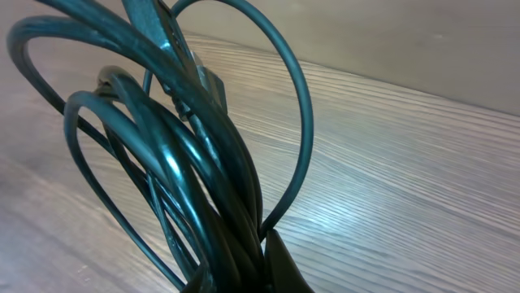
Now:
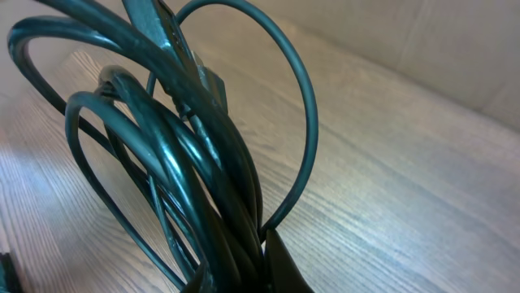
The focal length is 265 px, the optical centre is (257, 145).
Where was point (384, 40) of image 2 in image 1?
[200, 14]
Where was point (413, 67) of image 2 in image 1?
[233, 33]
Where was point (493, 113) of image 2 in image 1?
[302, 55]
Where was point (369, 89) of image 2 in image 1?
[205, 62]
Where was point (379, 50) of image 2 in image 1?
[203, 24]
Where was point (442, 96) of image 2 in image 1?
[265, 51]
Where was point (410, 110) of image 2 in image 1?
[242, 71]
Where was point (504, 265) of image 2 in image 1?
[327, 177]
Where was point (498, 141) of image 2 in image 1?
[311, 77]
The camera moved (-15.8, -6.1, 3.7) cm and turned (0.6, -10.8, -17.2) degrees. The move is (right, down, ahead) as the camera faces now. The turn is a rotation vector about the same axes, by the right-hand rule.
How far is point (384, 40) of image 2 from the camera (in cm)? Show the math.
Match in image 1: (200, 14)
Lens distortion: small
With the camera's turn undone = (200, 14) rotated by (-0.6, 10.8, 17.2) degrees = (290, 15)
Shift in x = 290 - 384 = -94 px
Pixels from centre = 290 - 257 = 33 px
Depth = (focal length * move right - pixels from centre * move ahead) / shift = (265 * (-15.8) - 33 * 3.7) / (-94) = (-4187 - 122.1) / (-94) = -4309.1 / (-94) = 45.8 cm
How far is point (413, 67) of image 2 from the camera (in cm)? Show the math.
Match in image 1: (233, 33)
Lens distortion: small
With the camera's turn undone = (233, 33) rotated by (-0.6, 10.8, 17.2) degrees = (317, 40)
Shift in x = 317 - 413 = -96 px
Pixels from centre = 317 - 257 = 60 px
Depth = (focal length * move right - pixels from centre * move ahead) / shift = (265 * (-15.8) - 60 * 3.7) / (-96) = (-4187 - 222) / (-96) = -4409 / (-96) = 45.9 cm
